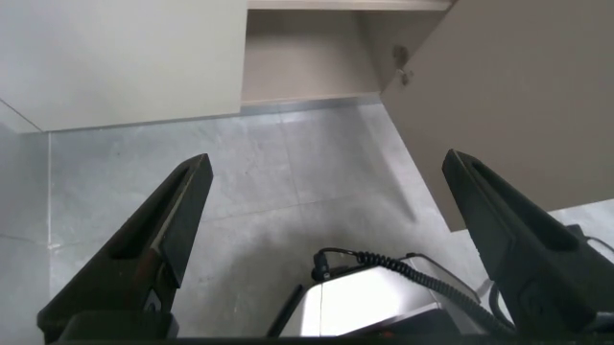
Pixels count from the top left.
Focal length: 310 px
Query: Is the spot at column 377, row 306 less than 90 cm out from the lens?
Result: Yes.
Query: How much distance separates the camera from the spot at column 122, row 14 in centimeters? Round it.
Result: 40 cm.
Query: How far off is the spot at column 132, row 138 from whoever took this picture in centimeters? Round it.
Result: 74 cm.
Query: I'm checking: the spot at column 578, row 170 further than 33 cm from the camera?
Result: Yes.
Query: Depth order question: does the spot at column 470, row 98 come after the spot at column 546, row 142 going away from the camera?
Result: Yes.
Query: Tell me the distance between the camera and the spot at column 193, row 64. I need it in centimeters. Round it.
Result: 53 cm.
